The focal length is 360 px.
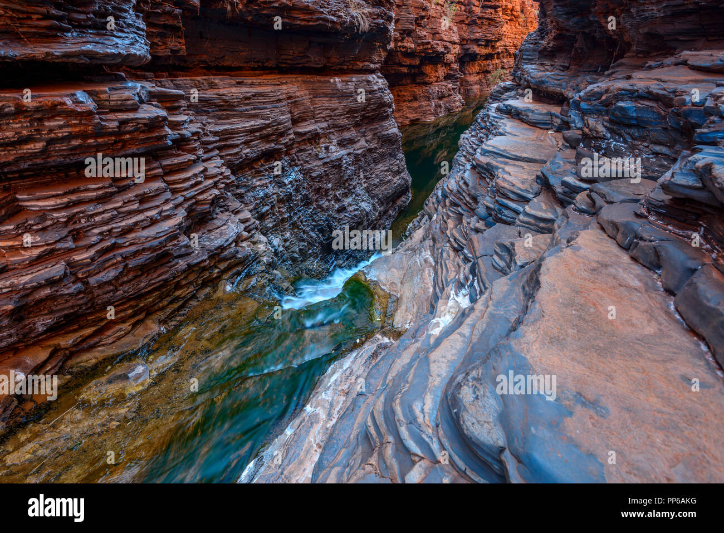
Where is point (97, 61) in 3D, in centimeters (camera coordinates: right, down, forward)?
(-550, -427, 751)

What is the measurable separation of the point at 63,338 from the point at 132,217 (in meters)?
2.78

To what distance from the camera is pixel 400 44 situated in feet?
87.5

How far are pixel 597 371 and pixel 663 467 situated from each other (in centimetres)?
117

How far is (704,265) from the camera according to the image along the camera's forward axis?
16.3 feet

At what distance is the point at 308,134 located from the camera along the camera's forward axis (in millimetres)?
15664

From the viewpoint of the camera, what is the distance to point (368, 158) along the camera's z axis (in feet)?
64.1

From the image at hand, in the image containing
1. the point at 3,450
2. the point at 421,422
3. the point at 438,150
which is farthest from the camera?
the point at 438,150

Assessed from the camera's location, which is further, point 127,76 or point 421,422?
point 127,76

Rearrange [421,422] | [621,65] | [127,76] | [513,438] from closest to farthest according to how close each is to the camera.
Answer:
[513,438] → [421,422] → [127,76] → [621,65]

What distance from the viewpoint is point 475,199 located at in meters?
13.6

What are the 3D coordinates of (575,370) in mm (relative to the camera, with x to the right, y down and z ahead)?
(2489, 1210, 4211)

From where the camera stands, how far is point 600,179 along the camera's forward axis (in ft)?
29.3

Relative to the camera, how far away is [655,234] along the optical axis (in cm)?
589

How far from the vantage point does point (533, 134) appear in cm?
1541

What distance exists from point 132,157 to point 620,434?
10.1 metres

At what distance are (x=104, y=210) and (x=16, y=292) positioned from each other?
213 cm

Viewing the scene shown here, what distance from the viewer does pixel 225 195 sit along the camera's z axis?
1152 cm

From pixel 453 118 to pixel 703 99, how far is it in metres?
32.8

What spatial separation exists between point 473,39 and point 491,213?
3654 cm

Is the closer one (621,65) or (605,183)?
(605,183)

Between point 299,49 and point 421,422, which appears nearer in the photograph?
point 421,422

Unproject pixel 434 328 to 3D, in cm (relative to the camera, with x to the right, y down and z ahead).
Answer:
(151, 129, 753)
